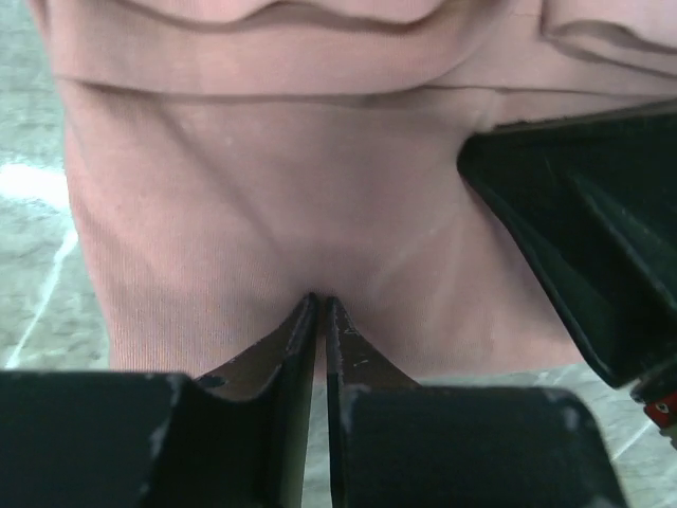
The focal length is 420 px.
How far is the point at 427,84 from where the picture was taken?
5.02 inches

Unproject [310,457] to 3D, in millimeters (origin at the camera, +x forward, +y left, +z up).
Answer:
(57, 4, -28)

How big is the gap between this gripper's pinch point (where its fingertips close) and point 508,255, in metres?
0.074

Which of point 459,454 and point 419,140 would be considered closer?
point 459,454

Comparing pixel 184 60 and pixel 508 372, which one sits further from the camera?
pixel 508 372

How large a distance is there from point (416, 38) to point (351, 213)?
55 mm

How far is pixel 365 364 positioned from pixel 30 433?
63 mm

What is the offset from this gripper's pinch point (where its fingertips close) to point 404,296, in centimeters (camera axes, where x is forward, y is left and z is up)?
(0.4, -3.1, 0.3)

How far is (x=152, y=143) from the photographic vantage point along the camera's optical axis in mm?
116

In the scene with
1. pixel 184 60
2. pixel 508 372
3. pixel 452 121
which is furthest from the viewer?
pixel 508 372

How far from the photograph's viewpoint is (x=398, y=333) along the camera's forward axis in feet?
0.519

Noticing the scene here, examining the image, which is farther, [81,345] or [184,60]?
[81,345]

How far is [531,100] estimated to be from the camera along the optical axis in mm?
139

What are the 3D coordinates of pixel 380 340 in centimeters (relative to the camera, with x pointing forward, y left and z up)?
(15.8, -1.7, -3.2)

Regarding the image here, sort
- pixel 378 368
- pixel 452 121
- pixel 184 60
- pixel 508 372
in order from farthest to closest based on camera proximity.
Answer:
1. pixel 508 372
2. pixel 452 121
3. pixel 184 60
4. pixel 378 368

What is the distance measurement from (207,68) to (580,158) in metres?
0.099

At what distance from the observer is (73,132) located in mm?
112

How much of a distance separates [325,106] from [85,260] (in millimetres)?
86

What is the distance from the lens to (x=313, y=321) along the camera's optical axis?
0.383ft

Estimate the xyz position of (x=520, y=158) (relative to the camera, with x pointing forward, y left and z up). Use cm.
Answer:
(11.6, -5.2, 2.8)

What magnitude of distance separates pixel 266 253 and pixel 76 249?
5.9cm

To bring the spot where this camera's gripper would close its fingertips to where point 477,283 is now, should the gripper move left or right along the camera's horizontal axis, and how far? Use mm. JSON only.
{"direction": "right", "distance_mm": 60}

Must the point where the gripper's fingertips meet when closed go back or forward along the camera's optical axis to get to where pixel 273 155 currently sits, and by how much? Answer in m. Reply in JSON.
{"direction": "back", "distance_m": 0.023}

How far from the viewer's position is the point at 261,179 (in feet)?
0.421

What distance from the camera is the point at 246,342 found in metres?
0.147

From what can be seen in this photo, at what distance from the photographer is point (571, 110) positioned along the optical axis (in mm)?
144

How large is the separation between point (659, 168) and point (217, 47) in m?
0.108
